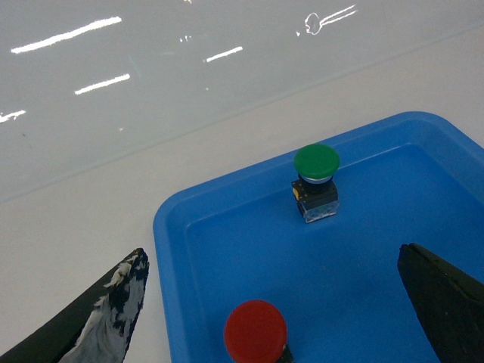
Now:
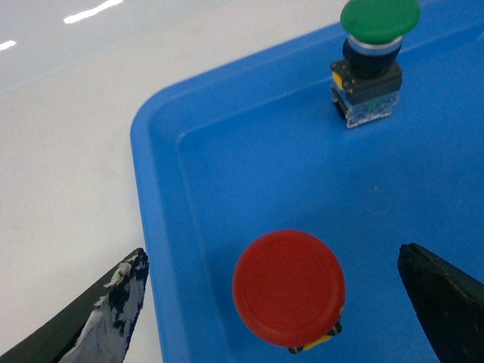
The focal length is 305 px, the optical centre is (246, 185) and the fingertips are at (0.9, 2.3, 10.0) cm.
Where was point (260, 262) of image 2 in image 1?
[239, 319]
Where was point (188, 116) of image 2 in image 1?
[194, 211]
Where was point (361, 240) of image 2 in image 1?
[313, 306]
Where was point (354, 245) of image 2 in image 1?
[308, 309]
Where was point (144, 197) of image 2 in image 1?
[163, 273]
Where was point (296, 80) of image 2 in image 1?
[272, 186]
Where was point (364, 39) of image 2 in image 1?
[308, 176]
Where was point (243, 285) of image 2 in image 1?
[230, 333]
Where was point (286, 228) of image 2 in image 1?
[259, 297]
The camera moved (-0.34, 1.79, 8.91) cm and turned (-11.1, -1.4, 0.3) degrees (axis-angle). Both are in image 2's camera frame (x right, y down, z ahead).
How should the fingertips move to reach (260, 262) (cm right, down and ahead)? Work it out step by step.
In image 1: (239, 319)
Lens distortion: small, but the point shifts too little to triangulate reliably
Depth by eye: about 10.4 cm
Right of the camera = (x - centre x) * depth / focal length = (260 - 246) * 10.4 / 305 = 0.5 cm
Down from the camera = (y - centre y) * depth / focal length = (262 - 185) * 10.4 / 305 = 2.6 cm
From the fingertips = (right, down, depth) - fingertips = (0.5, 2.6, 10.4) - (0.9, 2.3, 10.0) = (-0.4, 0.3, 0.4) cm
If I closed now, would that point be between the fingertips? yes
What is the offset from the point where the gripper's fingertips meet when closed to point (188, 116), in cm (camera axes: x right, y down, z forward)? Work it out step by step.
In image 1: (194, 211)
Lens distortion: small
Corrected for the turn = (194, 211) rotated by (11.1, 1.4, -0.3) degrees = (202, 152)
Parallax in y = 152 - 116 = 36 px
Pixels from centre = 152 - 185 = -33 px
Depth = (focal length * move down - pixels from centre * move ahead) / parallax = (305 * 1.79 - (-33) * 8.91) / 36 = (545.95 - (-294.03)) / 36 = 839.98 / 36 = 23.3 cm
Right of the camera = (x - centre x) * depth / focal length = (188 - 246) * 23.3 / 305 = -4.4 cm
Down from the camera = (y - centre y) * depth / focal length = (116 - 185) * 23.3 / 305 = -5.3 cm
From the fingertips = (right, down, depth) - fingertips = (-4.4, -5.3, 23.3) - (0.9, 2.3, 10.0) = (-5.3, -7.6, 13.3) cm
If I closed now, would that point be between the fingertips? no
